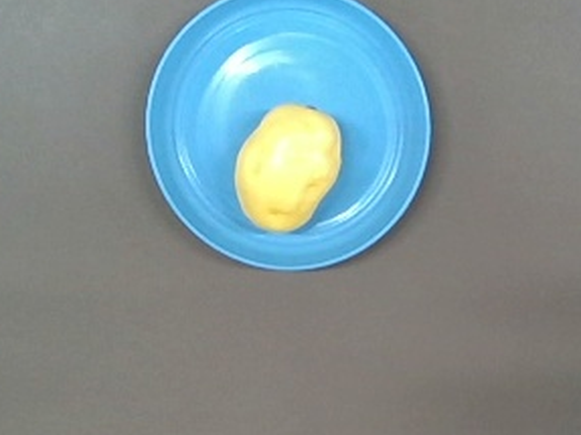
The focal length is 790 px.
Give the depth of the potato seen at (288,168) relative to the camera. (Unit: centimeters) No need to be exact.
about 54 centimeters
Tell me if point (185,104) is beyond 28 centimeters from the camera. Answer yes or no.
yes
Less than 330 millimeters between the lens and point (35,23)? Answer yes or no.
no
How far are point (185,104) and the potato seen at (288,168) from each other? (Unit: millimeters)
about 95 millimeters
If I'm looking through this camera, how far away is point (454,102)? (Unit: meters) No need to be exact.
about 0.57 meters
